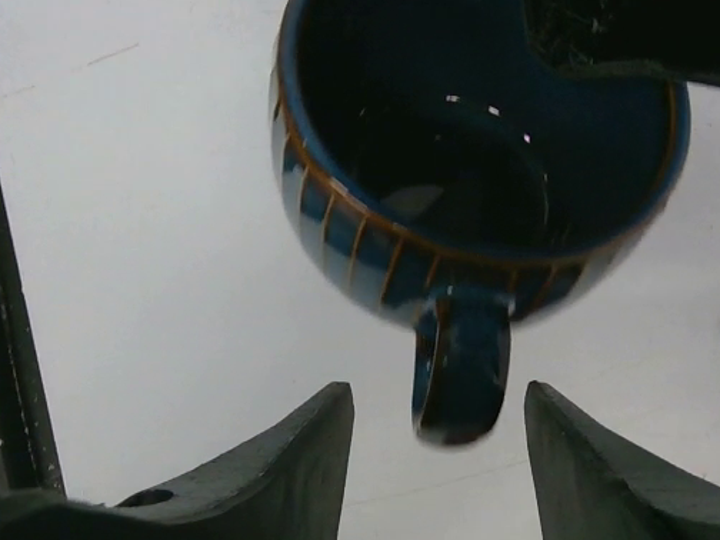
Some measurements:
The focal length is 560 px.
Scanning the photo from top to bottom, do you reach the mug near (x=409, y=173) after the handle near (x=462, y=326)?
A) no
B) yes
A) no
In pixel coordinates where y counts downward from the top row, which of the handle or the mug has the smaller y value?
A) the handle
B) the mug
B) the mug
